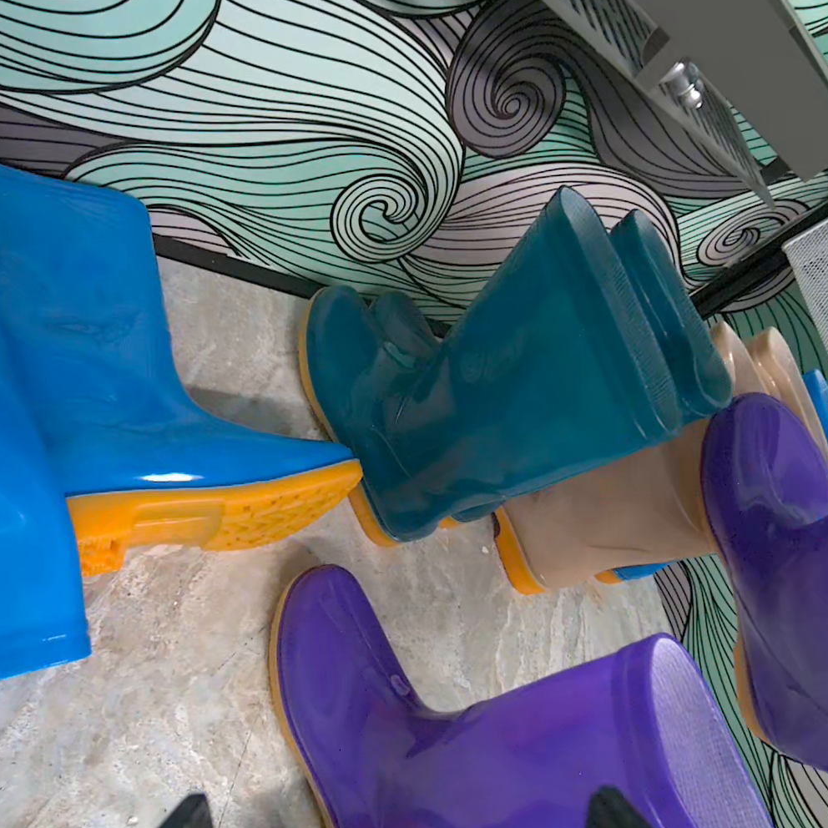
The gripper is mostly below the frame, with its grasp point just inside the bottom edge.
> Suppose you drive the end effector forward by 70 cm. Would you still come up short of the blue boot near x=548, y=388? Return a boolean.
false
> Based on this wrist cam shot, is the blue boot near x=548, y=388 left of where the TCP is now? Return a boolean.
false
